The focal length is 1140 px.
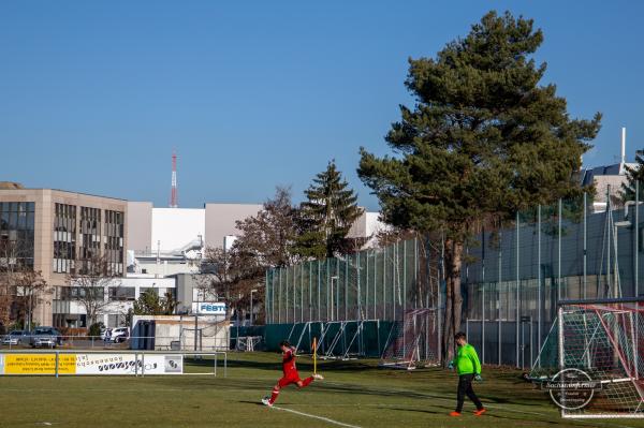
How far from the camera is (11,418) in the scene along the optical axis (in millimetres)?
21812

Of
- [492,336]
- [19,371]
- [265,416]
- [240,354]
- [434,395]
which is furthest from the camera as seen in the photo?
[240,354]

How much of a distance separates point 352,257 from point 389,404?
1631 inches

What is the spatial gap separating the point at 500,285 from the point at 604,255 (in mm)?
8873

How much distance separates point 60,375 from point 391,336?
22077 millimetres

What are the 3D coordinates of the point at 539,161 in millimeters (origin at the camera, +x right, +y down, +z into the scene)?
(8698, -2105, 45594)

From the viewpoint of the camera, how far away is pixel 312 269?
7619 cm

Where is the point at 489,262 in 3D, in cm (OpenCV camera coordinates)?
(722, 207, 4894)

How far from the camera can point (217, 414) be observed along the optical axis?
23.2 metres

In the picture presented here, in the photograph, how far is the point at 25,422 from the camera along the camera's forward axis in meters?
21.1

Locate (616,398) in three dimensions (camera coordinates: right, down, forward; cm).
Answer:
(643, 403, 2488)

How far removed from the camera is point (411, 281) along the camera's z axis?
57.3 m

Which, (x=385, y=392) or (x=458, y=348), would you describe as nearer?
(x=458, y=348)

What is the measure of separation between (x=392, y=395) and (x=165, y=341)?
47198 mm

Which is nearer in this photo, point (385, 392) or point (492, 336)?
point (385, 392)

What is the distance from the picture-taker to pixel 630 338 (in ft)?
93.4

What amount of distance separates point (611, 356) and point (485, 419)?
7201mm

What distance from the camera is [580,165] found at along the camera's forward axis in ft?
157

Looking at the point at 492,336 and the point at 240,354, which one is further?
the point at 240,354

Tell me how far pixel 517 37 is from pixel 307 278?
32.1 meters

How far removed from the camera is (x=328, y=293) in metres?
72.1

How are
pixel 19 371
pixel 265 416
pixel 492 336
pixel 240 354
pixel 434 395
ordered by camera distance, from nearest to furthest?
pixel 265 416
pixel 434 395
pixel 19 371
pixel 492 336
pixel 240 354

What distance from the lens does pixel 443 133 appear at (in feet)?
159
